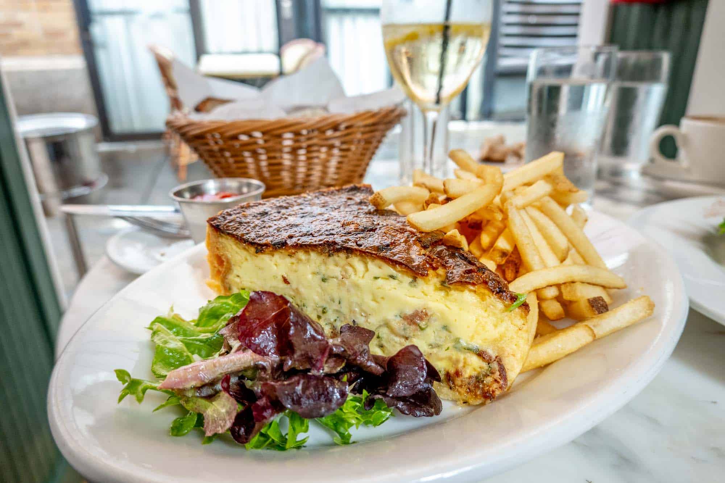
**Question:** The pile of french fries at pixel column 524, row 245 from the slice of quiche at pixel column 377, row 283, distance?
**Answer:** about 2.8 in

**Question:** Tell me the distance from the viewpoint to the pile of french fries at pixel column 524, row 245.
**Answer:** about 10.6 in

